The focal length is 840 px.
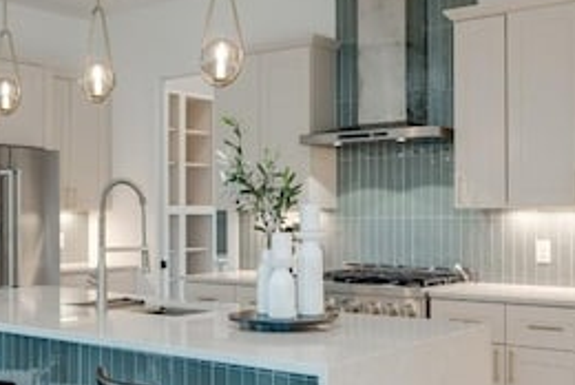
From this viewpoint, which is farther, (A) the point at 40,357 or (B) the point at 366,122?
(B) the point at 366,122

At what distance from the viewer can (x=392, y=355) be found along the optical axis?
7.86ft

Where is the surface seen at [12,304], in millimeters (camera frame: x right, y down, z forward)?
(-1155, 468, 3464)

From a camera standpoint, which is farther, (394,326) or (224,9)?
(224,9)

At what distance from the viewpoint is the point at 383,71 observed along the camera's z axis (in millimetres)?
5027

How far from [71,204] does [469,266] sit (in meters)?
3.09

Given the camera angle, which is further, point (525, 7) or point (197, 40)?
point (197, 40)

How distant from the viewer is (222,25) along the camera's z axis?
19.8 feet

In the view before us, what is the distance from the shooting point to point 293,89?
5291mm

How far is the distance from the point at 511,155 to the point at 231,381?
233 cm

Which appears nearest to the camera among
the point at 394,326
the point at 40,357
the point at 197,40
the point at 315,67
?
the point at 394,326

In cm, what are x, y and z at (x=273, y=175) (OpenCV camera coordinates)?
(-10, -10, 532)

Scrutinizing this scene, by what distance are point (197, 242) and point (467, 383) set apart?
4.43m

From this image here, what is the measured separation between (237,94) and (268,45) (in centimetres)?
40

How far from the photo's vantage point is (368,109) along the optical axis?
16.6ft

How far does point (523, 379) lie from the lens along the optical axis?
412cm

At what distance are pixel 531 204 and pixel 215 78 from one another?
2.02m

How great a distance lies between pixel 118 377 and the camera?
3079 millimetres

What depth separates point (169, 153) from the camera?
22.0 feet

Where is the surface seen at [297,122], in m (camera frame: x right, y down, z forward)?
(0.06, -0.43, 5.27)

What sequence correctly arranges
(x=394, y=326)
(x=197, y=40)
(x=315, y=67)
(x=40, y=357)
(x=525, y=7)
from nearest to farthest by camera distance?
(x=394, y=326), (x=40, y=357), (x=525, y=7), (x=315, y=67), (x=197, y=40)

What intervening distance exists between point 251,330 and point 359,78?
9.12ft

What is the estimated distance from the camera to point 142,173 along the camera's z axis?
262 inches
